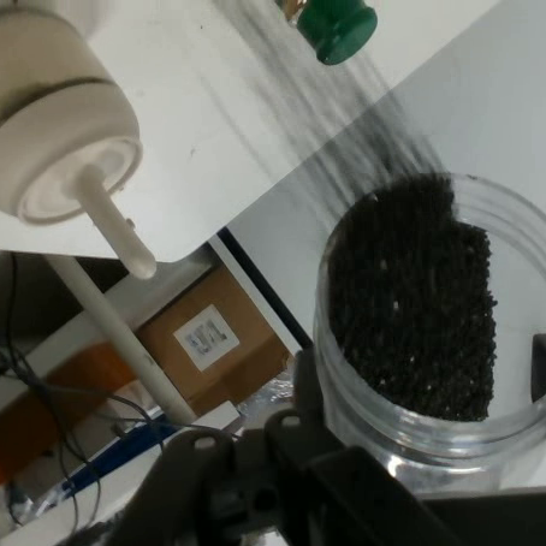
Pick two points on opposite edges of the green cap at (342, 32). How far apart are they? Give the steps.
True span ≈ 3.6 cm
Edges: (301, 32), (373, 32)
Apparent span = 373 − 301 = 72 px
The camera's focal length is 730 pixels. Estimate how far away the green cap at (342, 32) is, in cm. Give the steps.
Distance from the camera = focal length × true span ÷ apparent span = 730 × 3.6 ÷ 72 = 36.5 cm
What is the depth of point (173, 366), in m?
1.48
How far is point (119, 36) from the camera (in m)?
0.42
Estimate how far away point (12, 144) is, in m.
0.32
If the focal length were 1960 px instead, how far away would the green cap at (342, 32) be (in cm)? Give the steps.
Distance from the camera = focal length × true span ÷ apparent span = 1960 × 3.6 ÷ 72 = 98.0 cm
